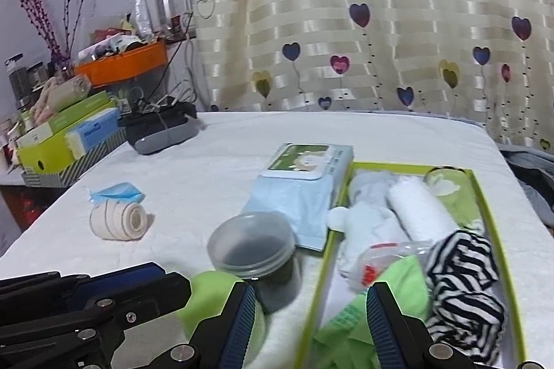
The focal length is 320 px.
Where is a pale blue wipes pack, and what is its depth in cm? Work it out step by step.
Pixel: (305, 203)
Edges: (261, 175), (334, 199)
Apparent size = √((334 − 261)² + (199 − 175)²) = 77 px
Real size ≈ 7.3 cm
Depth = focal length × real size ÷ apparent size = 320 × 7.3 ÷ 77 = 30.3 cm
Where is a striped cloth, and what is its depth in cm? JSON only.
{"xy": [461, 271], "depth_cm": 21.9}
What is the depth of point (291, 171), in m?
0.304
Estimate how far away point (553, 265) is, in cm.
25.1
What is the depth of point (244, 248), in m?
0.244
